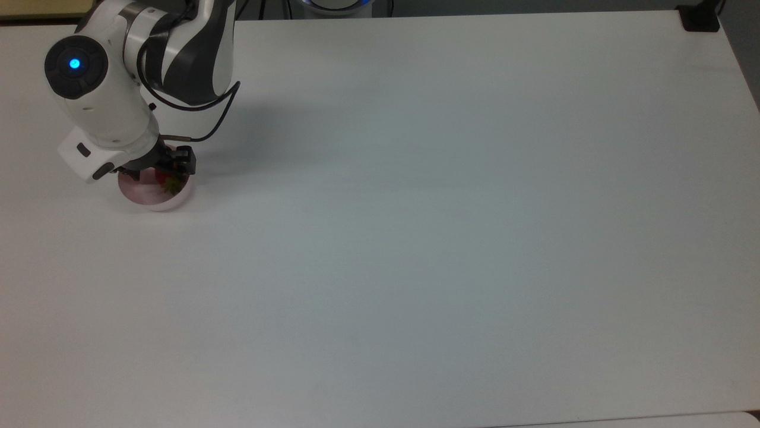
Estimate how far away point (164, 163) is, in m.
0.827
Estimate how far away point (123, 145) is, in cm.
69.0
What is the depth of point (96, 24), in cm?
61.2
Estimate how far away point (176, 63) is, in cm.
63.3
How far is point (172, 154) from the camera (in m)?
0.819
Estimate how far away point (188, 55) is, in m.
0.631
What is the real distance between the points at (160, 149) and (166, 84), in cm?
15.1
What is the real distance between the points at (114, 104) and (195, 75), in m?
0.097
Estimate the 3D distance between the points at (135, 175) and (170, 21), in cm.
33.6
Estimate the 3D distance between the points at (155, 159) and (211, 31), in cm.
23.6
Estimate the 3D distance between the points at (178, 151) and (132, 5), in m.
0.237
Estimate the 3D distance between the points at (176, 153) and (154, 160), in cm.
4.8
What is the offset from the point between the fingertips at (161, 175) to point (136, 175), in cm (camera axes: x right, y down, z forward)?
-3.3, 0.1, -2.1
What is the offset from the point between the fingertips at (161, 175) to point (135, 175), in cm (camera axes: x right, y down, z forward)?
-3.3, 0.2, -2.5
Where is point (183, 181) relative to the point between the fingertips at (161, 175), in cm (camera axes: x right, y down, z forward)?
4.1, 0.9, -0.5
